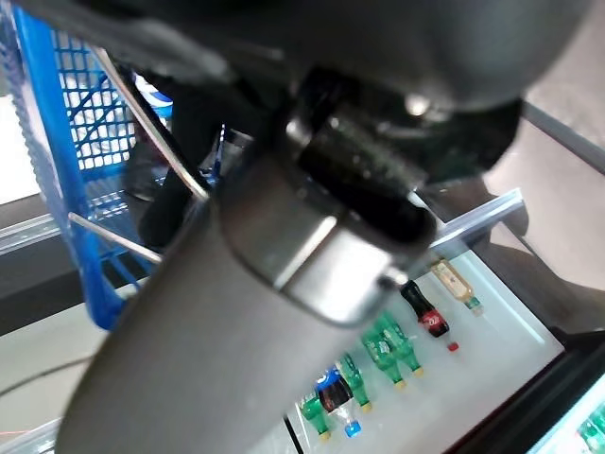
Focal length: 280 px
[INFO] point <470, 305> distance from viewpoint: 0.832 meters
[INFO] point <515, 307> distance from viewpoint: 0.865 meters
[INFO] point <523, 257> distance from viewpoint: 1.060 meters
[INFO] point <68, 389> distance from viewpoint: 0.700 meters
